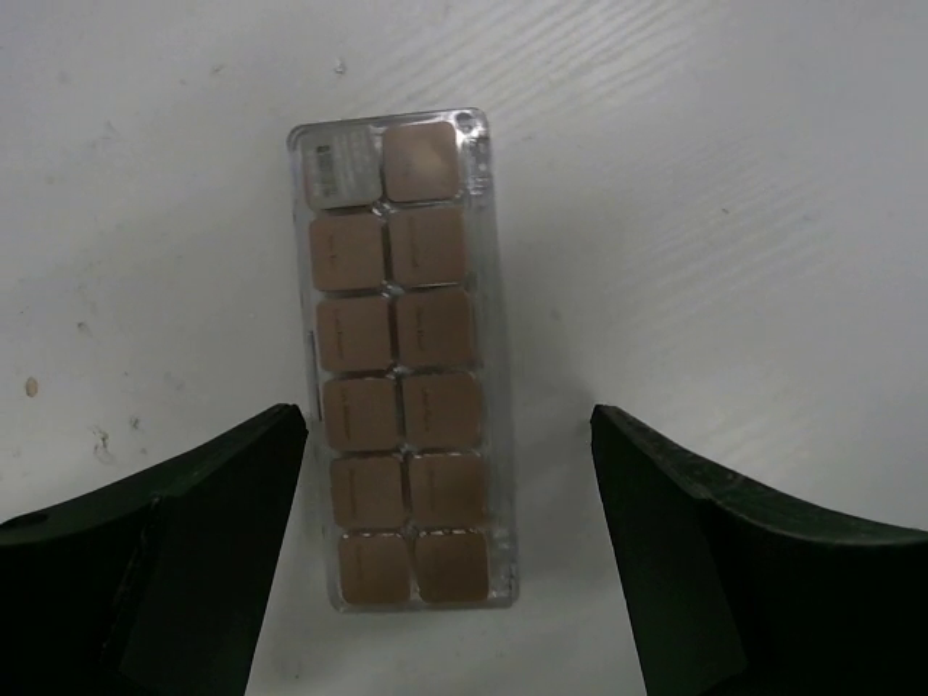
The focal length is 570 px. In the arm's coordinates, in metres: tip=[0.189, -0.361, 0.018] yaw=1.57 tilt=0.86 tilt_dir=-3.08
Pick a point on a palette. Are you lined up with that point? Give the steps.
Palette: at (400, 286)
Spot straight below the gripper: (446, 417)
Error right in the image ≈ -0.011 m
Error up in the image ≈ 0.034 m
Image right, in the arm's axes = (cos(yaw), sin(yaw)) = (cos(1.57), sin(1.57)) = (0.001, 1.000)
Image up, in the arm's axes = (-sin(yaw), cos(yaw)) = (-1.000, 0.001)
Move = error right × image right + error up × image up = -0.011 × (0.001, 1.000) + 0.034 × (-1.000, 0.001) = (-0.034, -0.011) m
Target = tip + move = (0.189, -0.361) + (-0.034, -0.011) = (0.155, -0.372) m
Distance to move = √((-0.034)² + (-0.011)²) = 0.036 m
Lined up (within 0.02 m)? 0.036 ≥ 0.02, so no
